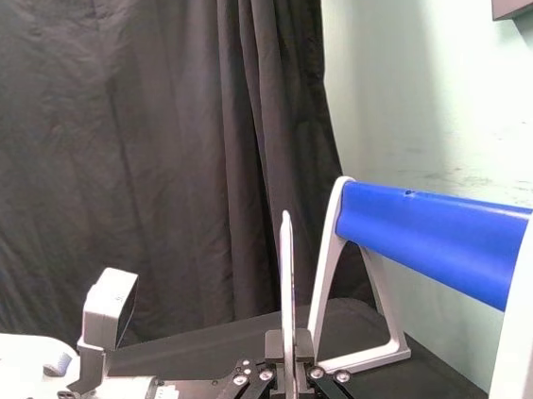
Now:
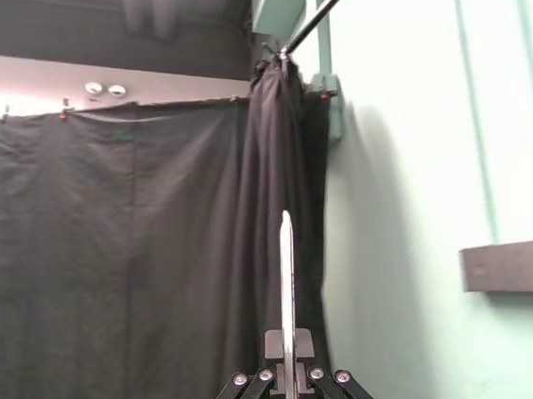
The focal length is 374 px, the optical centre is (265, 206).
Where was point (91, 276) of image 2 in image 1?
[71, 106]
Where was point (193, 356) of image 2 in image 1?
[194, 170]
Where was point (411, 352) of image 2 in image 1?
[421, 125]
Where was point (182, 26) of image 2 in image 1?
out of view
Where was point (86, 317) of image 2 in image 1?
[78, 148]
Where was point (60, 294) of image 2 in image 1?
[45, 129]
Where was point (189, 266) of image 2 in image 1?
[173, 78]
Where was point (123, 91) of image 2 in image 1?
out of view
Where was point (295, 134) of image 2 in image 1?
out of view
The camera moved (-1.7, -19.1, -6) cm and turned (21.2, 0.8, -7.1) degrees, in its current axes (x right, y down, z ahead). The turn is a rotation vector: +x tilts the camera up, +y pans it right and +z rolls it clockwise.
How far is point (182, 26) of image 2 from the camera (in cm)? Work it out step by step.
Same point in image 1: out of view, so can't triangulate
Depth by eye ≈ 259.1 cm
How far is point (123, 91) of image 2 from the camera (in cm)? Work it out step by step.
Same point in image 1: out of view, so can't triangulate
Depth by eye ≈ 251.1 cm
